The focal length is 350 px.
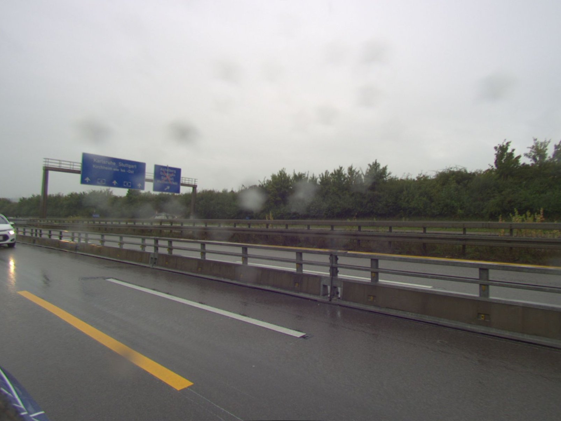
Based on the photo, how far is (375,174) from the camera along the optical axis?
42.0 meters

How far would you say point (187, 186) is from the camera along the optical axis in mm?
61919

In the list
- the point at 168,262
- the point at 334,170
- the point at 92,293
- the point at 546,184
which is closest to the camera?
the point at 168,262

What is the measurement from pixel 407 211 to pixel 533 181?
11455 millimetres

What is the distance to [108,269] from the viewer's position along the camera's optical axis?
11.2 meters

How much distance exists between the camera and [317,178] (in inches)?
1991

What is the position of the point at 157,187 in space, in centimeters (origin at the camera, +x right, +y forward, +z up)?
(-1999, 5714, 364)

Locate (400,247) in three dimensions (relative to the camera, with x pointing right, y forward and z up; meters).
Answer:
(4.43, 12.86, -1.32)

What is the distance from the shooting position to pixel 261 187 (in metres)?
56.3

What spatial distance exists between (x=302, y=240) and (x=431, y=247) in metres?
5.96

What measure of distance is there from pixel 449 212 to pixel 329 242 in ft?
81.9

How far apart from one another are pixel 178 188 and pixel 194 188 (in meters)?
3.78

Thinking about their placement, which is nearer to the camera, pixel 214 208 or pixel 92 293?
pixel 92 293

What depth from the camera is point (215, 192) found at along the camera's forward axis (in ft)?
239

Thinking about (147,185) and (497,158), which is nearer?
(497,158)

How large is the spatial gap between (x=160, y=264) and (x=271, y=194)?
1671 inches

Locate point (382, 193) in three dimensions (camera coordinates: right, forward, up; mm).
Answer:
(11657, 39815, 1943)

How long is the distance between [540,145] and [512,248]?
27479mm

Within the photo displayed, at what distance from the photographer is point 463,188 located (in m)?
35.7

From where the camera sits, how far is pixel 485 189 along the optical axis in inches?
1320

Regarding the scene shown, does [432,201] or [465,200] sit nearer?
[465,200]

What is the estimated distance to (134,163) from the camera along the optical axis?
177ft

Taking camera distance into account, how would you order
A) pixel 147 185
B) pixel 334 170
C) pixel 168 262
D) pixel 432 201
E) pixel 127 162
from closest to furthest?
pixel 168 262 → pixel 432 201 → pixel 334 170 → pixel 127 162 → pixel 147 185
